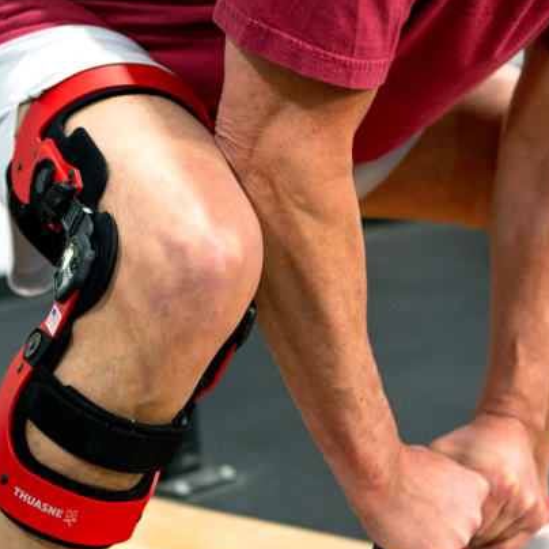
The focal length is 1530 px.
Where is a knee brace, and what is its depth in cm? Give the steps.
Pixel: (79, 286)
Edges: (71, 546), (83, 74)
Span in the image = sqrt((83 - 71)^2 + (546 - 74)^2) = 472 px
Physical span ≈ 37.0 cm
Depth = focal length * physical span / span in the image = 1530 * 37.0 / 472 = 119.9 cm
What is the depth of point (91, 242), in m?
1.173
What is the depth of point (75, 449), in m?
1.168
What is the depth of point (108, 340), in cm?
116.6
